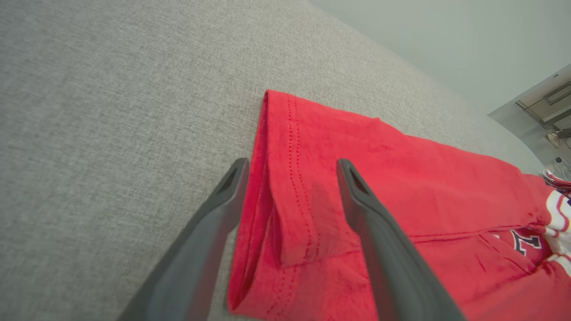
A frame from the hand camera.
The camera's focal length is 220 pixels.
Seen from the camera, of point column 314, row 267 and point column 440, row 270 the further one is point column 440, row 270.
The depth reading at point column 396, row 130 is 16.9 cm.
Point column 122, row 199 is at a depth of 8.6 cm.
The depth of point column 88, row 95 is 9.8 cm.
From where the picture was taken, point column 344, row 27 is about 28.1 cm away.
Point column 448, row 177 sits 17.9 cm from the camera.
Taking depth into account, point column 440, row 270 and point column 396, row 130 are 10.0 cm apart.
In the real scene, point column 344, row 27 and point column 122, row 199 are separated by 30.3 cm, point to point.
